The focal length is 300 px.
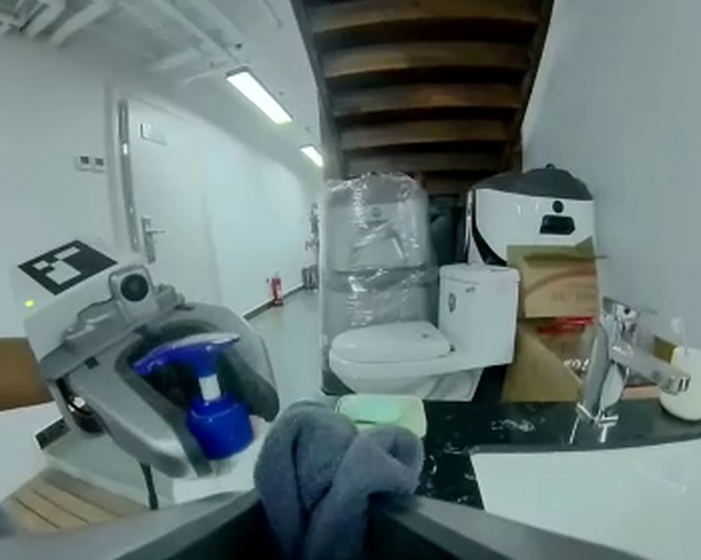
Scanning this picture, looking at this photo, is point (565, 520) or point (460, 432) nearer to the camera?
point (565, 520)

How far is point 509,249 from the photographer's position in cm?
116.5

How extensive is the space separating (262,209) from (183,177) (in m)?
1.534

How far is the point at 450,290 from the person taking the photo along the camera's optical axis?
1130mm

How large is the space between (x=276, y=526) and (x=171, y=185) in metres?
2.649

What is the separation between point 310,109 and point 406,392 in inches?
139.02

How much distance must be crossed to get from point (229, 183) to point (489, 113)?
98.11 inches

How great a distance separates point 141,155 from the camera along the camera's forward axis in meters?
1.848

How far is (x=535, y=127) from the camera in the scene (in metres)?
1.720

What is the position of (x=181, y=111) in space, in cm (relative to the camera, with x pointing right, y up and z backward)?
(-139.6, 150.8, -229.6)

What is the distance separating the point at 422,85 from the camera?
1.766 m

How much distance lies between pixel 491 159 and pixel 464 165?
20.6 centimetres

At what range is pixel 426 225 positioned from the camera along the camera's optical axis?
1414 millimetres

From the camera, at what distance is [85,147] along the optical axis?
4.595ft

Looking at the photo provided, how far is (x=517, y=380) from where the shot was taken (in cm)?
96.9

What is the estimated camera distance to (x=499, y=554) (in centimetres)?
5.2

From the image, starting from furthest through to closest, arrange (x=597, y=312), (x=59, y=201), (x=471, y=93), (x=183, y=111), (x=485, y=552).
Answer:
(x=183, y=111)
(x=471, y=93)
(x=59, y=201)
(x=597, y=312)
(x=485, y=552)

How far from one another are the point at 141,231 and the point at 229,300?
1262mm

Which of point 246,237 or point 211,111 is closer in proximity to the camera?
point 211,111

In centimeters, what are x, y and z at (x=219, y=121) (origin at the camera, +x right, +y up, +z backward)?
(-130.9, 169.7, -291.0)

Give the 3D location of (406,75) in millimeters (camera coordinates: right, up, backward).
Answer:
(336, 1202, -1662)

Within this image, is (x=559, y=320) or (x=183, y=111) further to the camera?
(x=183, y=111)

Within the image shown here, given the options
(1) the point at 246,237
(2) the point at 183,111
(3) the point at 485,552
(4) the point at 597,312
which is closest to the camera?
(3) the point at 485,552
